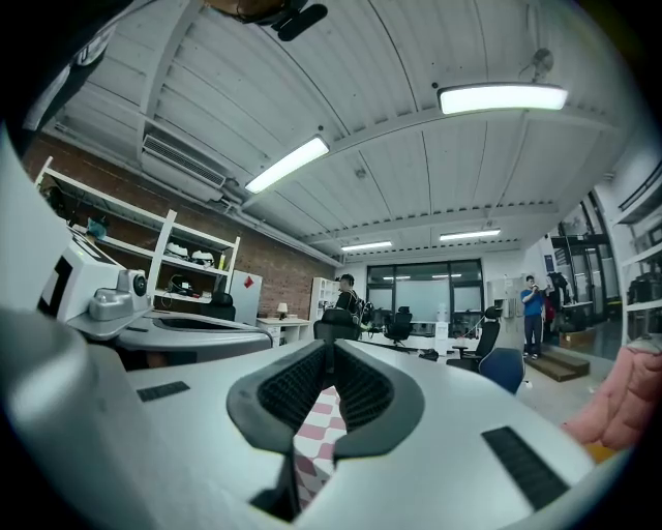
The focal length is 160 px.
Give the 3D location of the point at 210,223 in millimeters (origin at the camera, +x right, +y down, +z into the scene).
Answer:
(-2225, -757, 2458)

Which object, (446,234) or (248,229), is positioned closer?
(446,234)

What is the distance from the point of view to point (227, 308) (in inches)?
72.99

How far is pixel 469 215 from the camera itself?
2.235 m

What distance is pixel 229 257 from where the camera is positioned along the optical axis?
243.8 centimetres

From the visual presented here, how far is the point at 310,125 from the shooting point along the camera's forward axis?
4.507 feet

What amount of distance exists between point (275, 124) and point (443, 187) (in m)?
2.450

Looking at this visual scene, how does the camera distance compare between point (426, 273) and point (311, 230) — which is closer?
point (311, 230)

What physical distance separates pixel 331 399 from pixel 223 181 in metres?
2.745

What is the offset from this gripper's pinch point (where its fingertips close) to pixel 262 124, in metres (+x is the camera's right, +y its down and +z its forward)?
(-0.756, -1.618, 1.230)

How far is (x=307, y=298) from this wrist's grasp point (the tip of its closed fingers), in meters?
4.571

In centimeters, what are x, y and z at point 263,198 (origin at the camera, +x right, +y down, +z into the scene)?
(-127.5, -125.1, 273.4)

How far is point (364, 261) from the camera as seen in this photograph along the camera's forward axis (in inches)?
214.36

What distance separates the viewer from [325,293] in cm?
462.2

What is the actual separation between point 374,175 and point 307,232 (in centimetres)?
245.6

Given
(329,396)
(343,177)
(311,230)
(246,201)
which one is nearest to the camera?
(329,396)

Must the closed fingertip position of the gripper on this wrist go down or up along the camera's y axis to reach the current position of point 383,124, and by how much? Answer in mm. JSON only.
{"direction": "up", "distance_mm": 1437}

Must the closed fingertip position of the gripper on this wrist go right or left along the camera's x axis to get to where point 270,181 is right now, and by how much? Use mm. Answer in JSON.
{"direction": "left", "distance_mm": 729}

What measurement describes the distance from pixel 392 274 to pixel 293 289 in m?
3.234

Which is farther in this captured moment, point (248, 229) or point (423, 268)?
point (423, 268)

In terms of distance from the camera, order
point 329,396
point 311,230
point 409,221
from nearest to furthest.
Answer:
point 329,396, point 409,221, point 311,230

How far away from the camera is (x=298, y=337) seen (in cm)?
340.6

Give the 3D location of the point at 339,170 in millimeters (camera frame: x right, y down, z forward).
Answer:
(137, -1311, 2006)

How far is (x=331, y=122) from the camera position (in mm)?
1326

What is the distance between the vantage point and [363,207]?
2800mm

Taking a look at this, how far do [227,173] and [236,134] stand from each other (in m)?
0.780

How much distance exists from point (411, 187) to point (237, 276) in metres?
3.045
